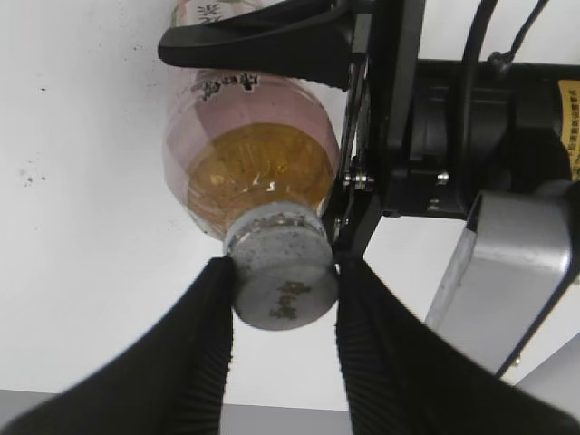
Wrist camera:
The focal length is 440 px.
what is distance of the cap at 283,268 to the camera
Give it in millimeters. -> 111
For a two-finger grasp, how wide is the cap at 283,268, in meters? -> 0.025
